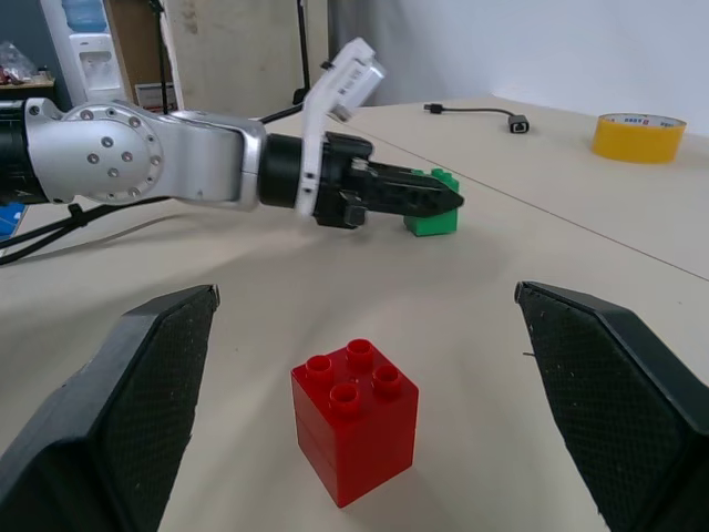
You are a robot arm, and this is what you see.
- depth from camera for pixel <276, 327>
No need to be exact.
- 9 inches
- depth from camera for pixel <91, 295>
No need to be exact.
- 10 inches
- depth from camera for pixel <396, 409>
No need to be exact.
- 5 inches
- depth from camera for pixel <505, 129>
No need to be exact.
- 26 inches
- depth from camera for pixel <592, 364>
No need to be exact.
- 3 inches
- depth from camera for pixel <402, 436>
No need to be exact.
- 6 inches
